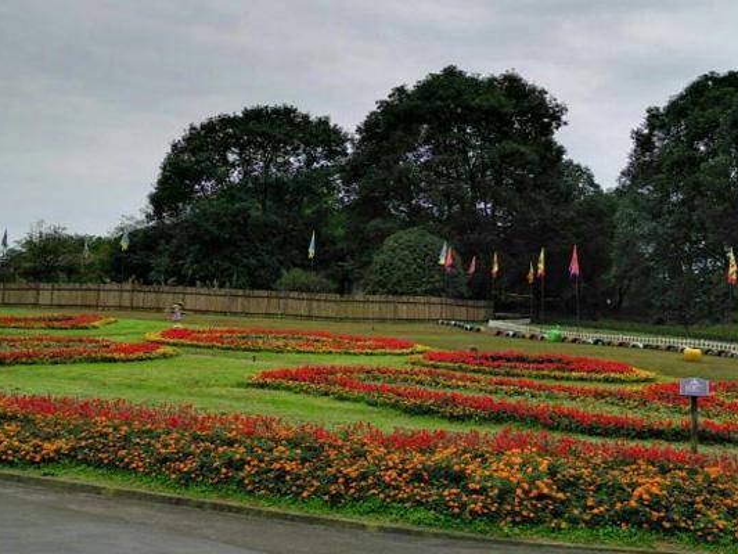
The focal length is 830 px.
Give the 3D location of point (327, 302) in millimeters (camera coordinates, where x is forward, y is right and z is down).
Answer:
(54373, -2711, 1670)

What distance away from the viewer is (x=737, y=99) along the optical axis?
154ft

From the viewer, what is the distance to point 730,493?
357 inches

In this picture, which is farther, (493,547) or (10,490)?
(10,490)

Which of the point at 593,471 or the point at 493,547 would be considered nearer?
the point at 493,547

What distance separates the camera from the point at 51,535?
7724mm

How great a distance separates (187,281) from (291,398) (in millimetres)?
52852

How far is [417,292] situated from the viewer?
57159 millimetres

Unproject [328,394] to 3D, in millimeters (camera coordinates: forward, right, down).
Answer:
(17843, -860, 2504)

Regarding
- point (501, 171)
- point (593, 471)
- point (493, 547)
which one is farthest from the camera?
point (501, 171)

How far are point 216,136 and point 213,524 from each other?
6570cm

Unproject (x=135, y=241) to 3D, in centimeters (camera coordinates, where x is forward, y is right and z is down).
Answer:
(7217, -2027, -306)

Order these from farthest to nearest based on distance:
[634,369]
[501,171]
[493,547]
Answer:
[501,171] → [634,369] → [493,547]

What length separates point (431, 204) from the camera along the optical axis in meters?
64.7

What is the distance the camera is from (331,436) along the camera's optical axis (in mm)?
11039

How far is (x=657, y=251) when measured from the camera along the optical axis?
165ft

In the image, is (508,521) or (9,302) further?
(9,302)

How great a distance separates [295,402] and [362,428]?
4477 millimetres

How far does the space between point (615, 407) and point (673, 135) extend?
40519 mm

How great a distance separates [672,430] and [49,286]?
4488cm

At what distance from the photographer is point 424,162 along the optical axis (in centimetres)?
6397

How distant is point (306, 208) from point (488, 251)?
17771 mm

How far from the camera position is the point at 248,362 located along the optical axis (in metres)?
24.1
